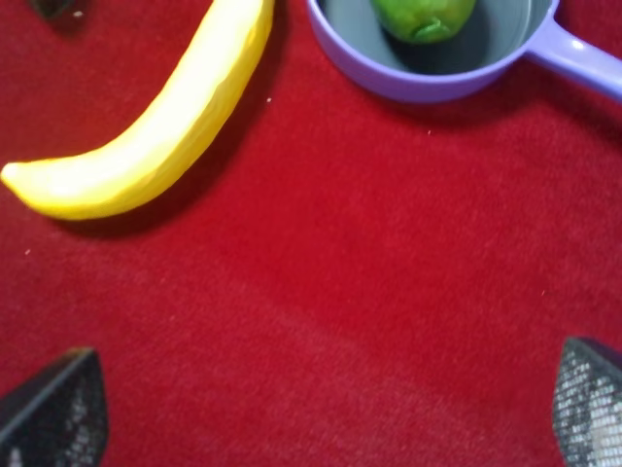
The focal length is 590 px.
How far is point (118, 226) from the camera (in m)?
0.34
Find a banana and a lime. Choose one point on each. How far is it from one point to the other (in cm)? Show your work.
Banana: pixel (102, 182), depth ≈ 31.1 cm
Lime: pixel (415, 21), depth ≈ 31.9 cm
Offset in the image plane ≈ 18.6 cm
Depth offset = 31.9 − 31.1 = 0.8 cm
Straight-line distance = √(offset in the image plane² + depth offset²) = √(18.6² + 0.8²) = 18.6 cm
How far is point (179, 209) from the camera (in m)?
0.34
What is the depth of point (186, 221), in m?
0.34
